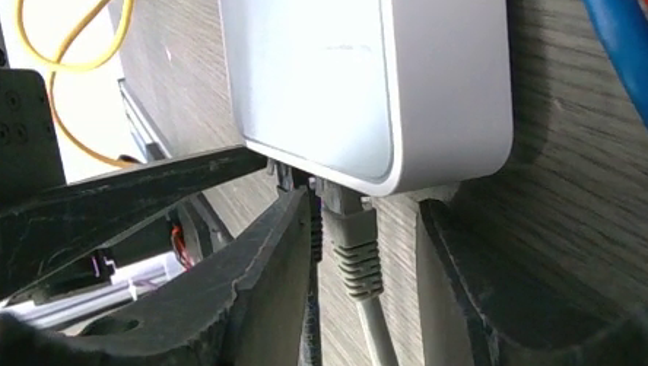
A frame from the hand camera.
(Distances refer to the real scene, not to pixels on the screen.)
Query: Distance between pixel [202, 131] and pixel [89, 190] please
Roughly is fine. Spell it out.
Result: Ten inches.
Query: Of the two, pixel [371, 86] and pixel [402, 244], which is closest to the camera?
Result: Pixel [371, 86].
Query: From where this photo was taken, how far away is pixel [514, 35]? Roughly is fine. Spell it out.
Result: Four inches.
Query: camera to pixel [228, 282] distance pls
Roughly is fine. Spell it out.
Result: Four inches.
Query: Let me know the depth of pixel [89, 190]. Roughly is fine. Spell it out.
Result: Six inches.
